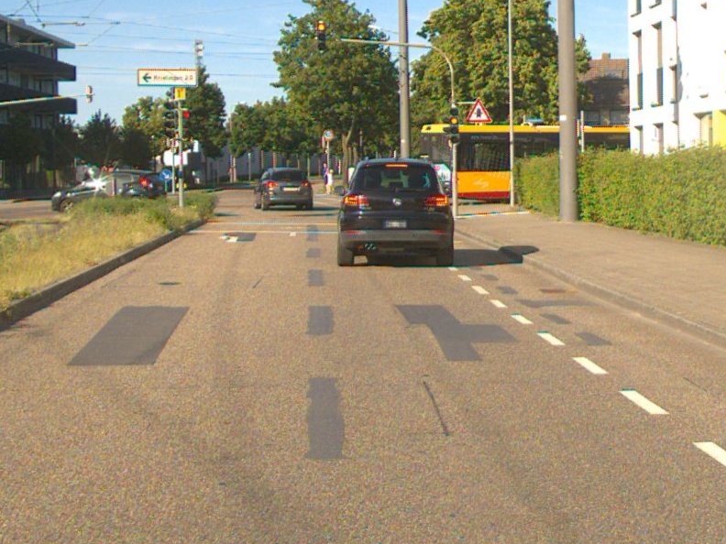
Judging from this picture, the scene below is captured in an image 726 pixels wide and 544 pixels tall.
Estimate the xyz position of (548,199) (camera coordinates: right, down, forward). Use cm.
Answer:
(524, -195, 4177)

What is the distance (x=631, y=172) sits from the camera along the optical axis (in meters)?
31.0

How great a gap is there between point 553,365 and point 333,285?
8.10 meters

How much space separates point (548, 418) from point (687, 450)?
1242 mm

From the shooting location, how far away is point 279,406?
31.6ft

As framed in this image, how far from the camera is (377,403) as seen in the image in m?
9.74

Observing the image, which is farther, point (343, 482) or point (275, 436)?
point (275, 436)

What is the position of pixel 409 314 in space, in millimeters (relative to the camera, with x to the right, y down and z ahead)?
(479, 423, 15494)

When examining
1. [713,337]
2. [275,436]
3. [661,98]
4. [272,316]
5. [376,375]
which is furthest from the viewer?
[661,98]

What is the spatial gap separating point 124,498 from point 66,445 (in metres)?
1.44

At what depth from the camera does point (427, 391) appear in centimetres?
1020

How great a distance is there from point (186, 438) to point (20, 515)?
1883 millimetres

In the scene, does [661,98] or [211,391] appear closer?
[211,391]

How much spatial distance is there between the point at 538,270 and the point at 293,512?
50.7ft

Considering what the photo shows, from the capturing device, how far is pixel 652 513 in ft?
21.5

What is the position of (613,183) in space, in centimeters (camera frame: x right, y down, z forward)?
(567, -190, 3318)

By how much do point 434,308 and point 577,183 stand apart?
21.5m

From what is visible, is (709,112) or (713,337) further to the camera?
(709,112)

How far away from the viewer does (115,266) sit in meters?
22.9

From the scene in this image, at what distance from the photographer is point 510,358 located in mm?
11897

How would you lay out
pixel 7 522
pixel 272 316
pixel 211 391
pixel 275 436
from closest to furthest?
1. pixel 7 522
2. pixel 275 436
3. pixel 211 391
4. pixel 272 316

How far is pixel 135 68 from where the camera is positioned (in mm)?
44603

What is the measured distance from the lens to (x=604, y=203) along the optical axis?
34.5m
